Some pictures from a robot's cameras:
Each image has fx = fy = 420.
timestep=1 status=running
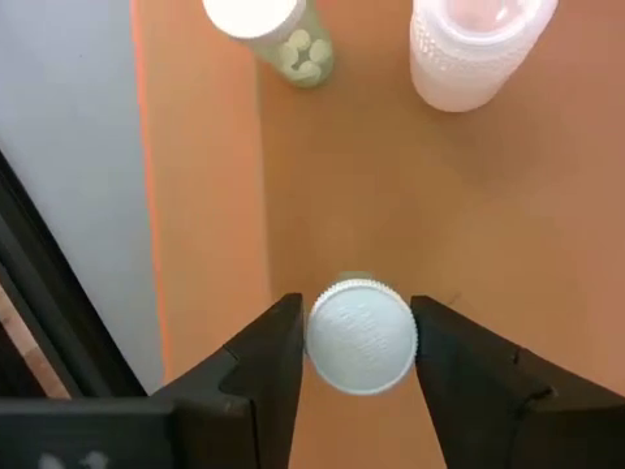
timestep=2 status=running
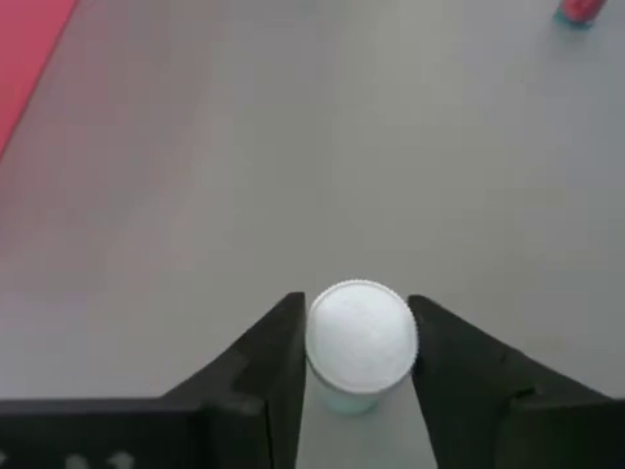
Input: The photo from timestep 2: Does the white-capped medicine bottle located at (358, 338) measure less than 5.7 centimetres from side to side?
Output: Yes.
